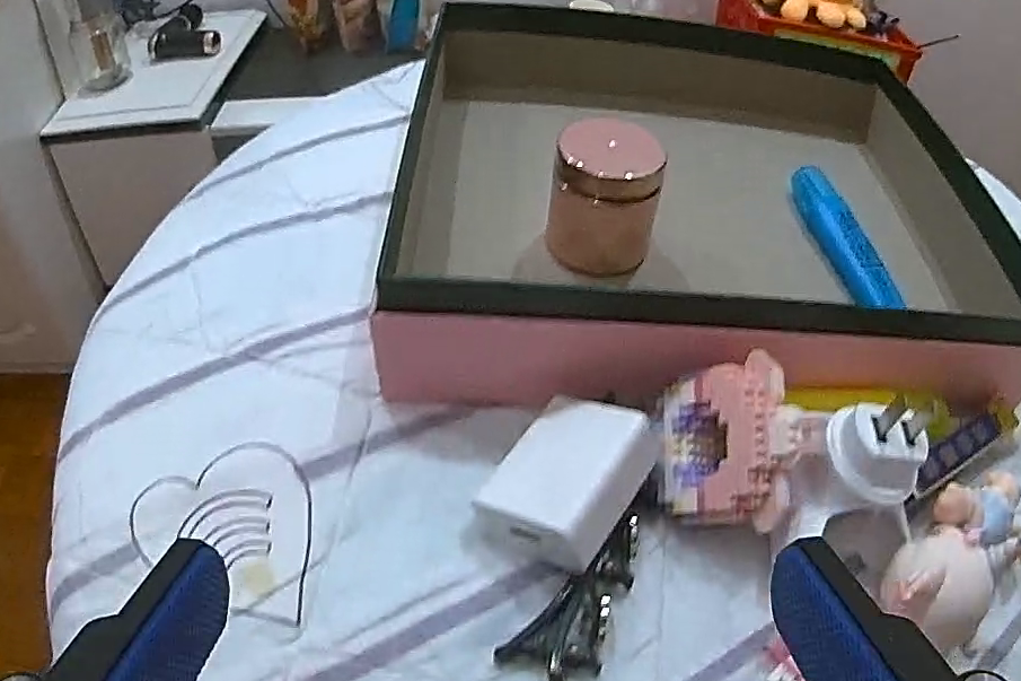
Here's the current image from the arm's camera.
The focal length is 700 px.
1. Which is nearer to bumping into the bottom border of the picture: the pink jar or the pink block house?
The pink block house.
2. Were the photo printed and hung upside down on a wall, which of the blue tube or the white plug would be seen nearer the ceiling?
The white plug.
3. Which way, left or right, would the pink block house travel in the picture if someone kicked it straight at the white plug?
Right.
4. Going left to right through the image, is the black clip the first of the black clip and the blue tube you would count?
Yes.
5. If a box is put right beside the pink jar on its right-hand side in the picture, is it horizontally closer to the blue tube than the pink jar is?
Yes.
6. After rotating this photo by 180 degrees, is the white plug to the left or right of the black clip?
Left.
